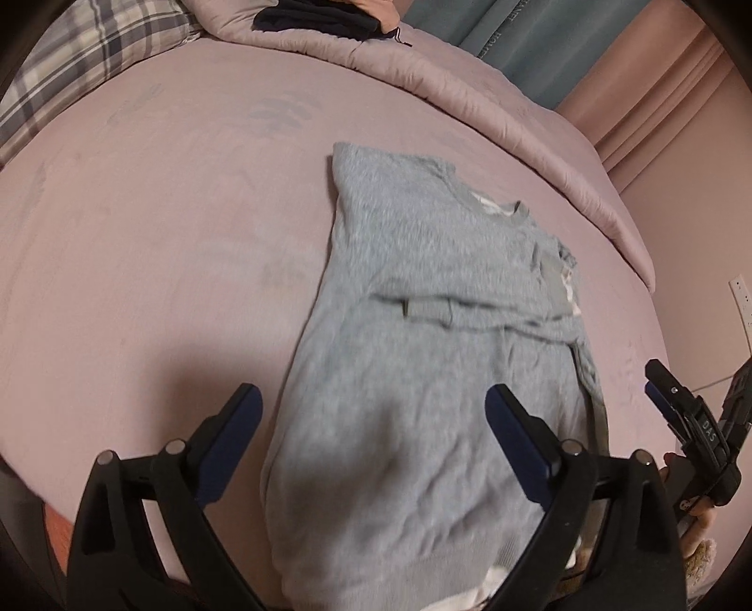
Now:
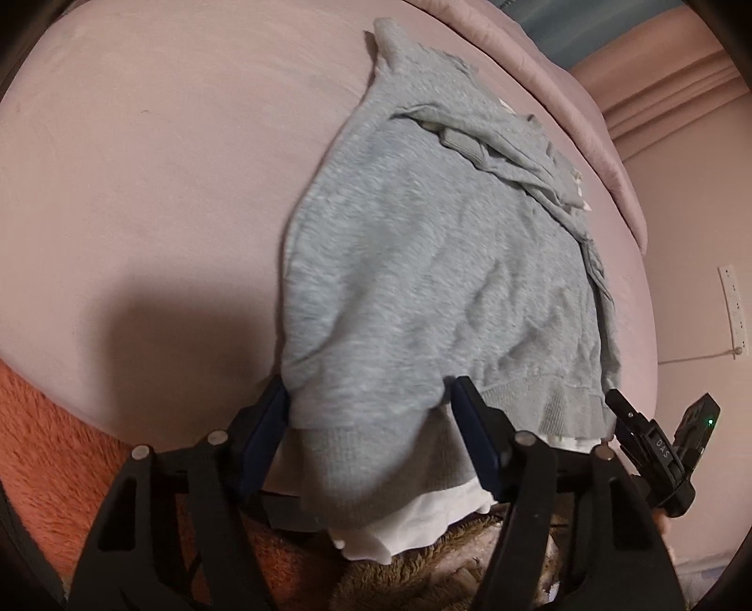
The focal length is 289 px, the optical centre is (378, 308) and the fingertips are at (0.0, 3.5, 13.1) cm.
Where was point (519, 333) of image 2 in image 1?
[478, 495]
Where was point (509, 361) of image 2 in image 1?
[460, 528]
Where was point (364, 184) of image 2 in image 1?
[321, 409]
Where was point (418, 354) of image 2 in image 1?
[365, 556]
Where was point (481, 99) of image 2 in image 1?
[450, 235]
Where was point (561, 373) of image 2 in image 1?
[515, 526]
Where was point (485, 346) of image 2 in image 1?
[440, 517]
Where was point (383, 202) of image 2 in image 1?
[339, 425]
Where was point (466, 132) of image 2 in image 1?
[430, 297]
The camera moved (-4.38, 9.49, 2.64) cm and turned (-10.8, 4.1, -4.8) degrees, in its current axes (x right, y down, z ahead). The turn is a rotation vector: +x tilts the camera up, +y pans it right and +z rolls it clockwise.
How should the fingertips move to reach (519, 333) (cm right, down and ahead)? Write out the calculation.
Match in image 1: (478, 495)
Lens distortion: too large to triangulate
Depth by eye ≈ 17.3 cm
Right of the camera ≈ 9.3 cm
Down from the camera ≈ 1.7 cm
Offset = (right, down, depth) − fingertips = (9.3, 1.7, 17.3) − (0.0, 3.5, 13.1) = (9.3, -1.8, 4.2) cm
Is that point where the fingertips would close? no
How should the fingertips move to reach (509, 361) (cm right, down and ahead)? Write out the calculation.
Match in image 1: (460, 528)
Lens distortion: large, but it mostly cancels out here
Corrected for the turn = (460, 528) rotated by (10.8, -4.1, 4.8) degrees = (416, 454)
Shift in x = 416 − 509 = -93 px
Pixels from centre = 416 − 378 = 38 px
Depth = (focal length × move right − pixels from centre × move ahead) ÷ shift = (289 × (-4.38) − 38 × 2.64) ÷ (-93) = (-1265.82 − 100.32) ÷ (-93) = -1366.14 ÷ (-93) = 14.7 cm
Right of the camera ≈ 7.3 cm
Down from the camera ≈ 3.0 cm
Offset = (right, down, depth) − fingertips = (7.3, 3.0, 14.7) − (0.0, 3.5, 13.1) = (7.3, -0.5, 1.6) cm
Is that point where the fingertips would close? no
